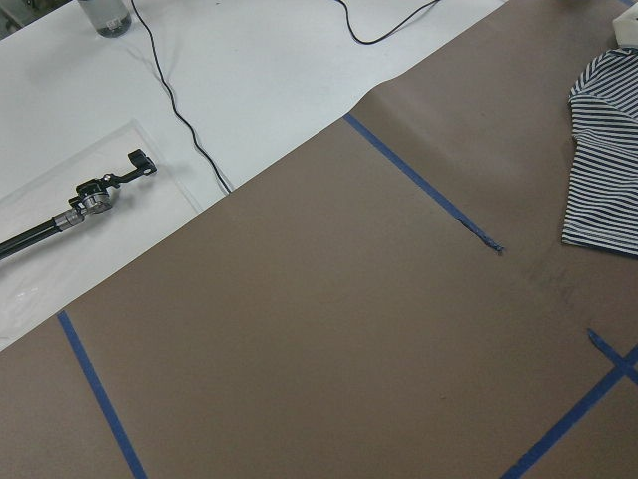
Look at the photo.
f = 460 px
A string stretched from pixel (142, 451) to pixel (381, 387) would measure 233 mm.
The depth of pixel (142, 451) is 435 mm.
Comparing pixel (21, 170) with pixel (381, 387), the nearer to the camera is pixel (381, 387).
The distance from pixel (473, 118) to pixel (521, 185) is 105 mm.
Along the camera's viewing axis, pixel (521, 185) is 513 mm out.
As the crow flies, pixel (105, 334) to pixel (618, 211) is 557 mm.
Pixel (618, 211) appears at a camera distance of 485 mm.
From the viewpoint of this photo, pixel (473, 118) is 561 mm away.
